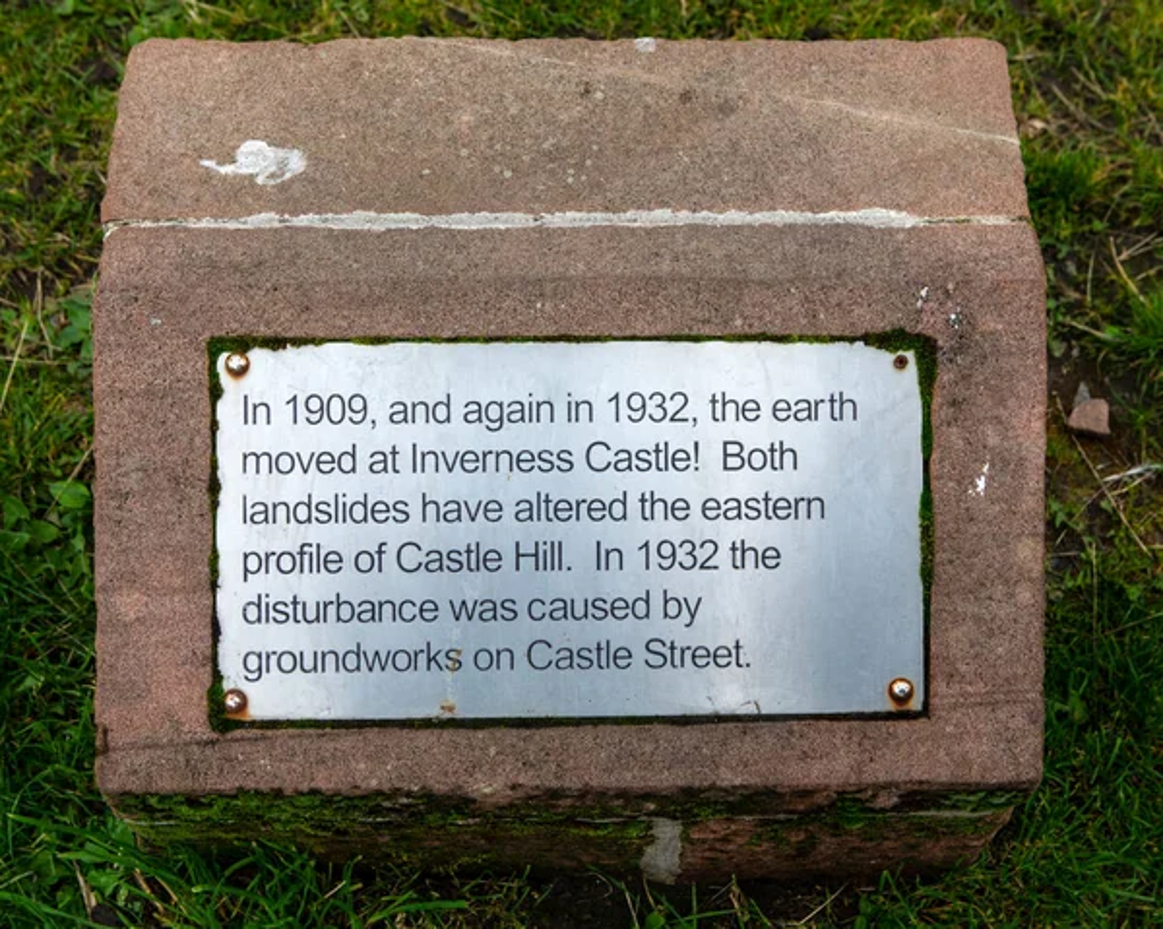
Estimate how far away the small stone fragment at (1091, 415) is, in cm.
78.2
